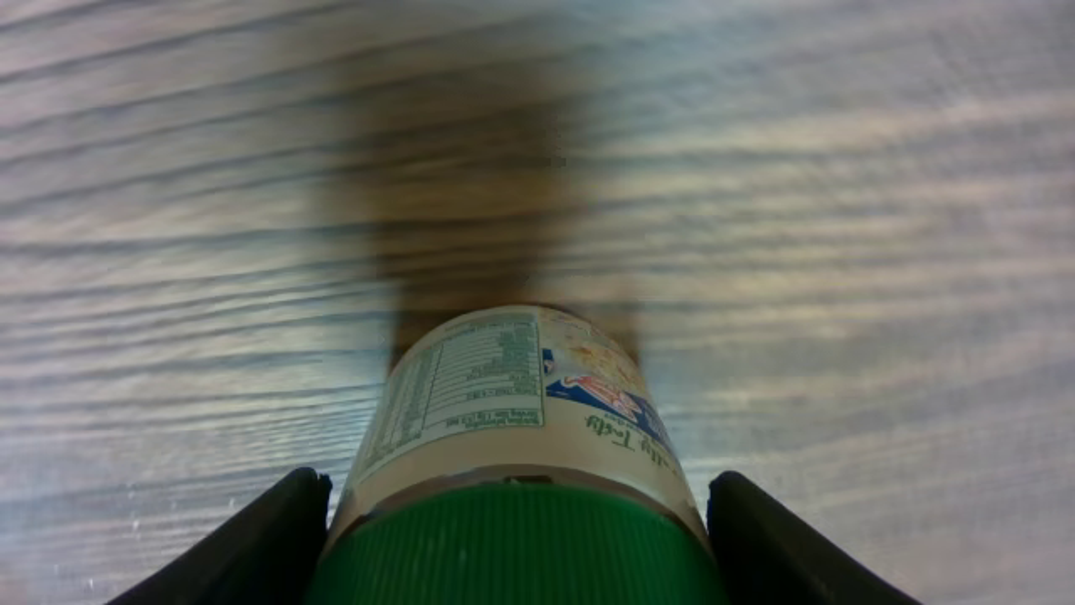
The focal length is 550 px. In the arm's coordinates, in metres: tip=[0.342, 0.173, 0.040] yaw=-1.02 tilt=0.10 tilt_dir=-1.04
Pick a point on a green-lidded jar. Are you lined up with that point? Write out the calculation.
Green-lidded jar: at (516, 503)
Spot straight below the gripper: (514, 364)
Gap right in the image ≈ -0.003 m
Gap up in the image ≈ 0.017 m (measured parallel to the ground, though from here the point appears below the landing spot)
Image right, in the arm's axes = (cos(yaw), sin(yaw)) = (cos(-1.02), sin(-1.02)) = (0.523, -0.852)
Image up, in the arm's axes = (-sin(yaw), cos(yaw)) = (0.852, 0.523)
Move = gap right * image right + gap up * image up = -0.003 * (0.523, -0.852) + 0.017 * (0.852, 0.523) = (0.013, 0.011) m
Goal = tip + move = (0.342, 0.173) + (0.013, 0.011) = (0.355, 0.184) m
Length of the move = sqrt(0.013^2 + 0.011^2) = 0.017 m
Lined up (within 0.02 m)? 0.017 < 0.02, so yes
